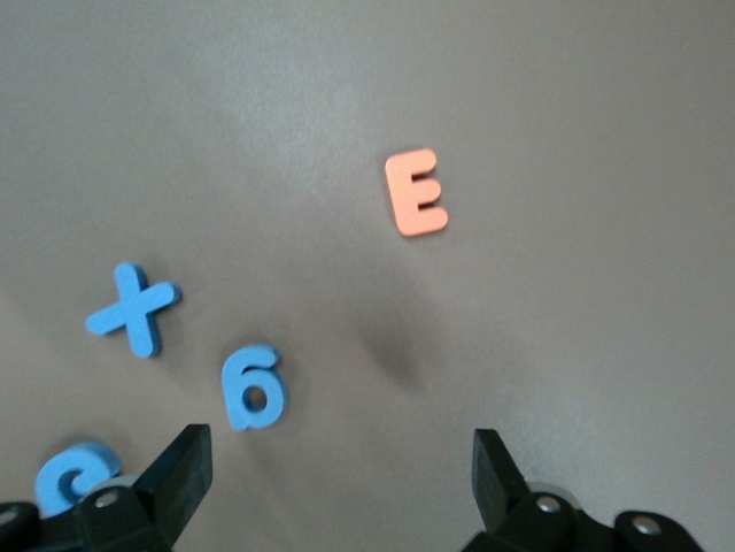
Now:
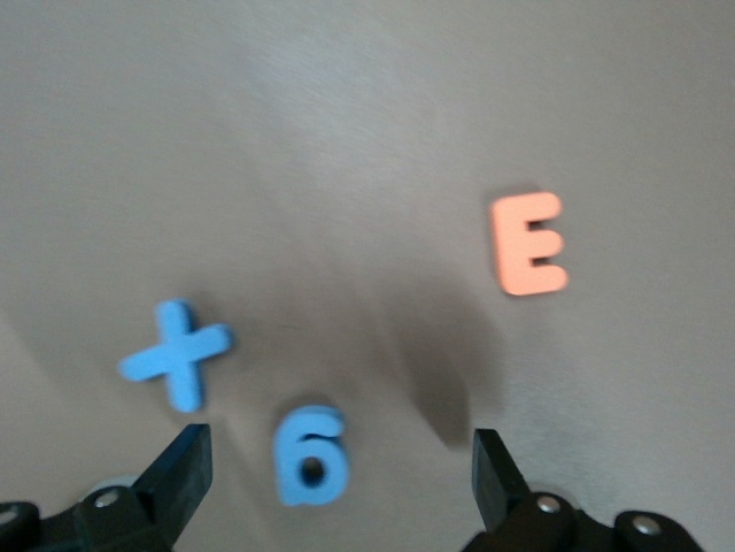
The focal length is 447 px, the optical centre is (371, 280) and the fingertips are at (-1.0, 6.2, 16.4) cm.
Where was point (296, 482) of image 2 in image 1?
[242, 409]
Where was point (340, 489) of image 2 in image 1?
[278, 411]
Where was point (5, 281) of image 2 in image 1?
out of view
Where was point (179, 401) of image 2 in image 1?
[138, 349]
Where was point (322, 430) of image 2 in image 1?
[260, 362]
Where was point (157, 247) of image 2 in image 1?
[112, 222]
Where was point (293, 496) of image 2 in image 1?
[240, 421]
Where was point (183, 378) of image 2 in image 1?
[139, 329]
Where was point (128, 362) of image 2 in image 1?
[92, 319]
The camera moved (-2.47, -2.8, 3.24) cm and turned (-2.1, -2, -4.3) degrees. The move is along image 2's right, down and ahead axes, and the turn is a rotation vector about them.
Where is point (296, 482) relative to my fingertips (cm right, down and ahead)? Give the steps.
Match in image 1: (242, 409)
Lens distortion: small
Without the rotation = (242, 409) rotated by (2.1, 2, 4.3) degrees = (251, 381)
Parallax in y = 381 - 482 = -101 px
Pixels from centre = 381 - 280 = 101 px
Depth = (focal length * move down - pixels from centre * move ahead) / parallax = (447 * (-2.8) - 101 * 3.24) / (-101) = (-1251.6 - 327.24) / (-101) = -1578.84 / (-101) = 15.6 cm
Right of the camera = (x - centre x) * depth / focal length = (296 - 371) * 15.6 / 447 = -2.6 cm
Down from the camera = (y - centre y) * depth / focal length = (482 - 280) * 15.6 / 447 = 7.0 cm
From the fingertips = (right, down, depth) - fingertips = (-2.6, 7.0, 15.6) - (-1.0, 6.2, 16.4) = (-1.6, 0.8, -0.8) cm
Between the fingers? yes
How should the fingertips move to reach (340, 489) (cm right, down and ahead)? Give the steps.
Match in image 1: (278, 411)
Lens distortion: small
Without the rotation = (278, 411) rotated by (2.1, 2, 4.3) degrees = (286, 386)
Parallax in y = 386 - 489 = -103 px
Pixels from centre = 386 - 280 = 106 px
Depth = (focal length * move down - pixels from centre * move ahead) / parallax = (447 * (-2.8) - 106 * 3.24) / (-103) = (-1251.6 - 343.44) / (-103) = -1595.04 / (-103) = 15.5 cm
Right of the camera = (x - centre x) * depth / focal length = (340 - 371) * 15.5 / 447 = -1.1 cm
Down from the camera = (y - centre y) * depth / focal length = (489 - 280) * 15.5 / 447 = 7.2 cm
From the fingertips = (right, down, depth) - fingertips = (-1.1, 7.2, 15.5) - (-1.0, 6.2, 16.4) = (-0.1, 1.0, -0.9) cm
Between the fingers? yes
